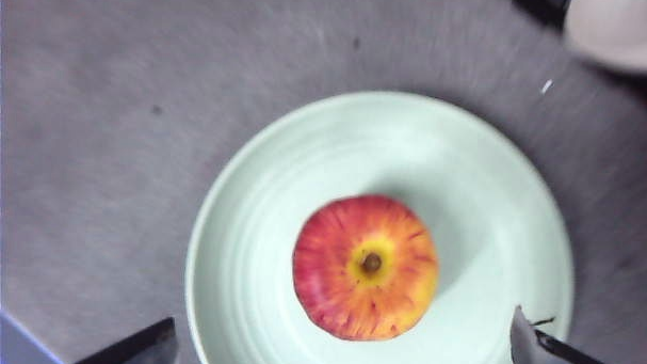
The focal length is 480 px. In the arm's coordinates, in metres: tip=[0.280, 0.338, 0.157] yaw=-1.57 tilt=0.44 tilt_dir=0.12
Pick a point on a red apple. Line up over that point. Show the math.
Red apple: pixel (366, 266)
Going straight down, the gripper lands at: (357, 312)
Offset right in the picture ≈ 0.004 m
Offset up in the picture ≈ 0.019 m
Picture right, in the arm's axes = (cos(yaw), sin(yaw)) = (cos(-1.57), sin(-1.57)) = (0.001, -1.000)
Picture up, in the arm's axes = (-sin(yaw), cos(yaw)) = (1.000, 0.001)
Move = offset right × picture right + offset up × picture up = 0.004 × (0.001, -1.000) + 0.019 × (1.000, 0.001) = (0.019, -0.004) m
New position = tip + move = (0.280, 0.338) + (0.019, -0.004) = (0.299, 0.334) m
Distance to move = √(0.019² + (-0.004)²) = 0.019 m
Lined up before moving (within 0.02 m)? 0.019 < 0.02, so yes
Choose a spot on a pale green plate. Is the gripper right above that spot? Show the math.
Pale green plate: pixel (268, 198)
Going straight down, the gripper lands at: (357, 312)
Offset right in the picture ≈ -0.052 m
Offset up in the picture ≈ 0.058 m
Picture right, in the arm's axes = (cos(yaw), sin(yaw)) = (cos(-1.57), sin(-1.57)) = (0.001, -1.000)
Picture up, in the arm's axes = (-sin(yaw), cos(yaw)) = (1.000, 0.001)
Move = offset right × picture right + offset up × picture up = -0.052 × (0.001, -1.000) + 0.058 × (1.000, 0.001) = (0.058, 0.052) m
New position = tip + move = (0.280, 0.338) + (0.058, 0.052) = (0.338, 0.390) m
Distance to move = √(0.058² + 0.052²) = 0.078 m
Lined up (within 0.02 m)? 0.078 ≥ 0.02, so no
